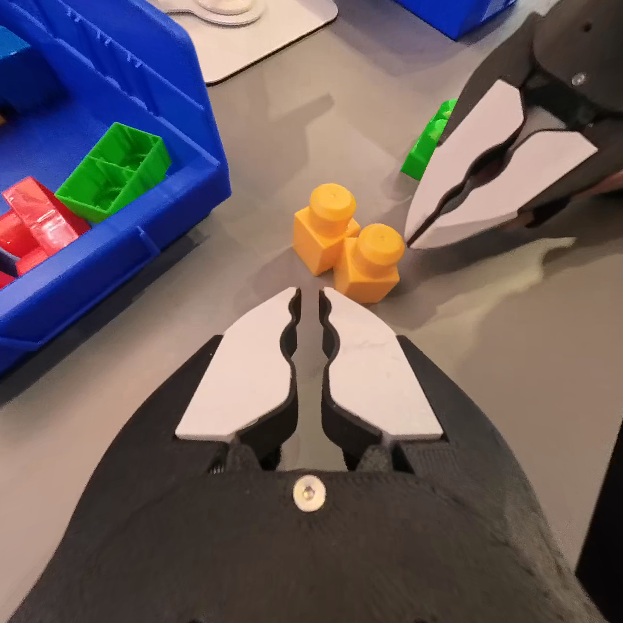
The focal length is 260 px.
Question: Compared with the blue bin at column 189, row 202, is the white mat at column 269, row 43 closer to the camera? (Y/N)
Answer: N

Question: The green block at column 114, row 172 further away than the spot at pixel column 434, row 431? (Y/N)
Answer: Y

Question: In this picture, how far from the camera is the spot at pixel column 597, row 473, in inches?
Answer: 6.8 inches

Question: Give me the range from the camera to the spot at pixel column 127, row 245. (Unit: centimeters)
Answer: 13.8 centimeters

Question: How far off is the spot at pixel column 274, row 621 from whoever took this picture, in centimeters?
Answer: 3.6 centimeters

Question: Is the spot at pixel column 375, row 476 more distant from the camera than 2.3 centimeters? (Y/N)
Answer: Y

